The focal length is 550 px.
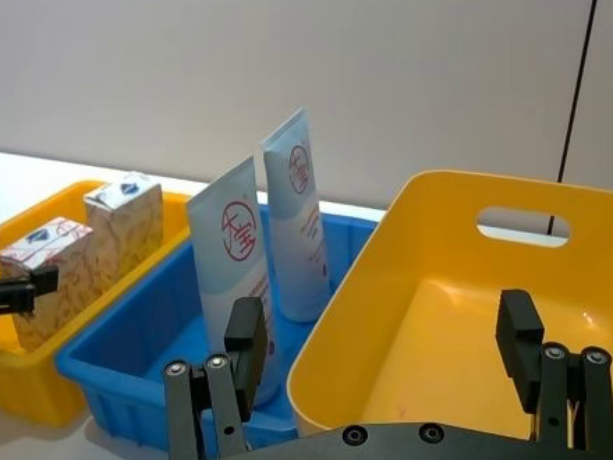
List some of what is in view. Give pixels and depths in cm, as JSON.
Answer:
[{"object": "tubes", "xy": [241, 264], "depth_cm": 33.9}]

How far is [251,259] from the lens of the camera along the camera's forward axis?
13.72 inches

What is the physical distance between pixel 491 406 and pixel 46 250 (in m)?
0.329

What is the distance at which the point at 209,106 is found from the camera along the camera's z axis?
694mm

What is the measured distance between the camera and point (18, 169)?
31.45 inches

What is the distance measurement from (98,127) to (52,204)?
28.6 cm

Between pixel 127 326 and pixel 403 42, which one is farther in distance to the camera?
pixel 403 42

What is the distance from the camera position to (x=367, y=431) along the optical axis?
12.2cm

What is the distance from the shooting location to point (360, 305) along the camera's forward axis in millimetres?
348

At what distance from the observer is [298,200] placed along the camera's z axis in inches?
16.32

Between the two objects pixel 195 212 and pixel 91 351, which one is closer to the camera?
pixel 195 212

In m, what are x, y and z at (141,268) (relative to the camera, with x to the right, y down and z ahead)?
(-0.124, 0.029, 0.426)

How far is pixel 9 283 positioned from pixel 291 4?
0.400 metres

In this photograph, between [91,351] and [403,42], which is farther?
[403,42]

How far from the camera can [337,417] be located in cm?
32.2

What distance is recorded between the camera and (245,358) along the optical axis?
0.529ft

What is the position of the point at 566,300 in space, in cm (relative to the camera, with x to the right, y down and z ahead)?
(22.0, 5.9, 44.2)

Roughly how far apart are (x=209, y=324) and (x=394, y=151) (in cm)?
36.0
